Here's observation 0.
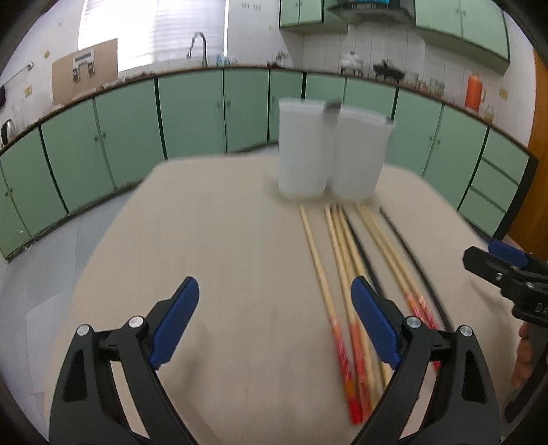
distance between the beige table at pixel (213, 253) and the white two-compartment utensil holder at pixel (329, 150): 17.3 cm
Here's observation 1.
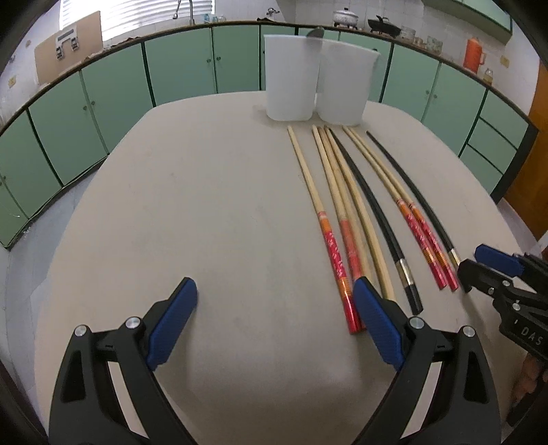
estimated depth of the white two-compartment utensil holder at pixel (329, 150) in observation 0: 23.2 cm
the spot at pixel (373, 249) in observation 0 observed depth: 20.7 cm
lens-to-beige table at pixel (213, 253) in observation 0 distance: 19.5 cm
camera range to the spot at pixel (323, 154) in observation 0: 23.5 cm
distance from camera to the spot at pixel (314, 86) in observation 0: 164.4 cm
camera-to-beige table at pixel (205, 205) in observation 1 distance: 16.0 cm
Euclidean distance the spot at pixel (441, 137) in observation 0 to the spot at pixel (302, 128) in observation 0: 144.7 cm
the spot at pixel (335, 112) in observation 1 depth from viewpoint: 25.1 cm
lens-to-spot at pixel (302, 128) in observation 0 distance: 21.3 cm
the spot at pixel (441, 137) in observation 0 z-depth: 101.0 cm
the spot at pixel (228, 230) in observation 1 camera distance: 14.5 cm
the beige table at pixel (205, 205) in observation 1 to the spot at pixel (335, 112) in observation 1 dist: 21.5 cm
